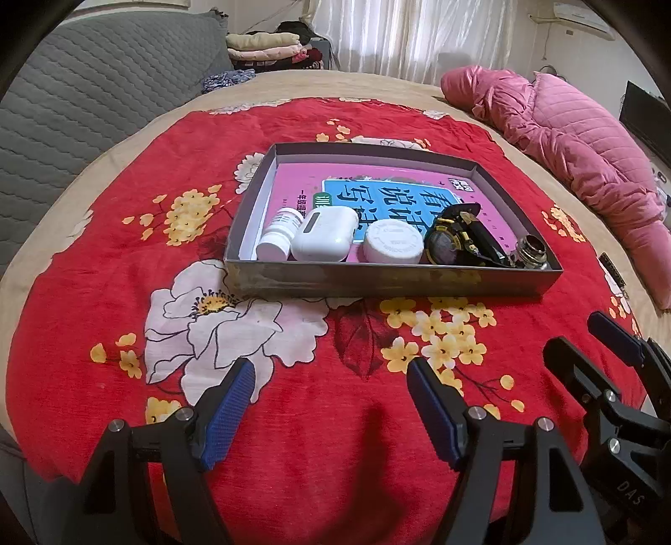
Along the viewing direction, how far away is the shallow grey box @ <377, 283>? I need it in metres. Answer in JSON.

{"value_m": 0.180}

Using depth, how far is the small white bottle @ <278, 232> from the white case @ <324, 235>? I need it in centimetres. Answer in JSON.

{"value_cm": 3.7}

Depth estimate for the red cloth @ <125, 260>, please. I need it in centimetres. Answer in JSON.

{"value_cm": 19.6}

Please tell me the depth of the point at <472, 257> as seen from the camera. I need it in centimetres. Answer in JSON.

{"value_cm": 17.2}

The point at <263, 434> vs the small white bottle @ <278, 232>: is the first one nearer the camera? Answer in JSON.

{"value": true}

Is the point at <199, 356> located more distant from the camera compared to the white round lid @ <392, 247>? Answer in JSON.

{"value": false}

